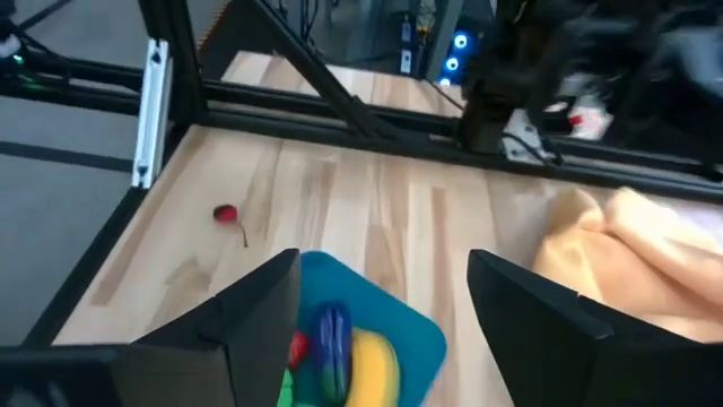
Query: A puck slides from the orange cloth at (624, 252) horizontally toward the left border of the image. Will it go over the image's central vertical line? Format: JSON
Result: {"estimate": "yes"}
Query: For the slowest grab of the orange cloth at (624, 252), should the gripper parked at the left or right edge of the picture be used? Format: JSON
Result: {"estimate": "left"}
